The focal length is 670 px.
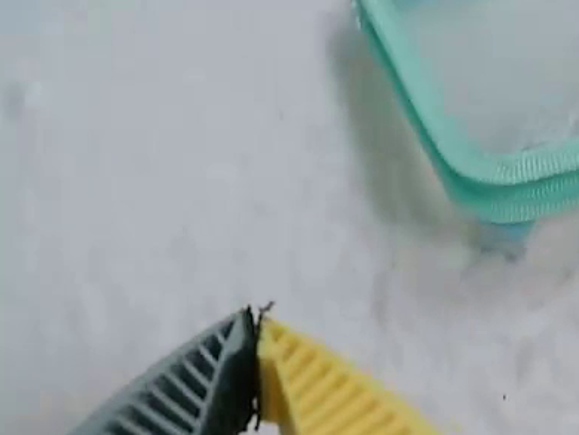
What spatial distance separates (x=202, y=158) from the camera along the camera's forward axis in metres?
0.295

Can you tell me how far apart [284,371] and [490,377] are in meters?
0.125

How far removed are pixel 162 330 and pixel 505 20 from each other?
7.72 inches

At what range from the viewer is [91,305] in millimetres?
271

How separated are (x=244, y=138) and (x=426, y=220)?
3.56 inches

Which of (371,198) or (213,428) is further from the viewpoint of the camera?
(371,198)

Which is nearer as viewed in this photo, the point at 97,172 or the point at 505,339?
the point at 505,339

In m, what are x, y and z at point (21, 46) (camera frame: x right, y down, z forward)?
(-0.142, -0.090, 0.361)

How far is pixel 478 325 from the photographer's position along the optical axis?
228 mm

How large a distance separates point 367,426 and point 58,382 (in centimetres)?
18.8

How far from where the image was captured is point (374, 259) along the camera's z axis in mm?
251

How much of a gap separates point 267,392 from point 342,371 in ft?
0.050

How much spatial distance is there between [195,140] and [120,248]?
59mm

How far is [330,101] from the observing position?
29.4 cm

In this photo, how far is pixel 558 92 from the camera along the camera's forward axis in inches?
10.53

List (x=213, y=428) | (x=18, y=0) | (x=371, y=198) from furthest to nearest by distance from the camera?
(x=18, y=0) → (x=371, y=198) → (x=213, y=428)

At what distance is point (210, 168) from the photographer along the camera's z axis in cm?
29.2

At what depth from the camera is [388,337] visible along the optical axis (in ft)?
0.768

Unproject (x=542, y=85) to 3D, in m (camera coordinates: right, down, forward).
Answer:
(0.103, -0.054, 0.271)

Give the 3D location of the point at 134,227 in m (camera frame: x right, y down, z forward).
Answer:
(-0.066, 0.004, 0.285)

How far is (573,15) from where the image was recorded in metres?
0.285

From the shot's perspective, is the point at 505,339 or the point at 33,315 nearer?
the point at 505,339

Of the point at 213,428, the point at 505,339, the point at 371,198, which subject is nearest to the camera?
the point at 213,428
